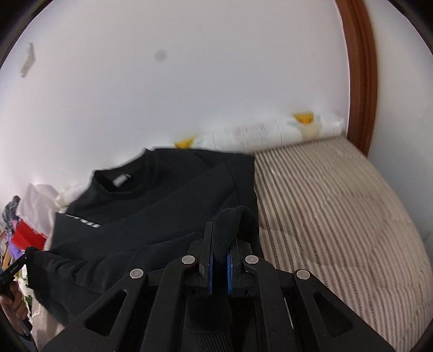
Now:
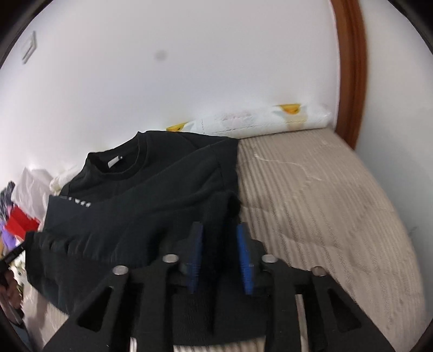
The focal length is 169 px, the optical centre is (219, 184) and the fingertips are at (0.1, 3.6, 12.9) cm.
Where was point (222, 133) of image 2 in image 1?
[235, 147]
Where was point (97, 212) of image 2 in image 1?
[106, 234]
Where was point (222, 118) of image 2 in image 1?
[234, 132]
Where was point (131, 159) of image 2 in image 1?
[139, 178]
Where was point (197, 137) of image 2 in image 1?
[210, 155]
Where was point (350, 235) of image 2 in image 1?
[372, 253]
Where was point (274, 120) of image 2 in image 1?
[288, 132]
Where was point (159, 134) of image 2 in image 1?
[168, 152]
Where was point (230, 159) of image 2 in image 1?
[247, 179]
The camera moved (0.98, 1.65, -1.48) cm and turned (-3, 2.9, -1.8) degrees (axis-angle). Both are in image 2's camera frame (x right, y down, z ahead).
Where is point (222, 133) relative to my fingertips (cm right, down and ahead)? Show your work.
Match in image 1: (235, 147)
Lens distortion: small
With the camera's turn undone = (235, 147) rotated by (3, -2.9, 1.8) degrees = (228, 138)
Shift in x = 228 - 222 = 6 px, too small to triangulate
Depth by eye ≈ 32.2 cm
Right of the camera ≈ 0.5 cm
Down from the camera ≈ -10.2 cm
From the fingertips = (right, down, depth) - fingertips = (0.5, -10.2, 32.2) - (0.1, 3.6, 12.9) = (0.4, -13.8, 19.3) cm
Between the fingers? no
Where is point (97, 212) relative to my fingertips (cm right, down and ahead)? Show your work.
Match in image 1: (106, 234)
Lens distortion: too large to triangulate
Depth by eye ≈ 21.3 cm
Right of the camera ≈ -19.4 cm
Down from the camera ≈ 4.5 cm
From the fingertips = (right, down, depth) - fingertips = (-19.4, 4.5, 21.3) - (0.1, 3.6, 12.9) = (-19.5, 0.9, 8.4) cm
Between the fingers? no
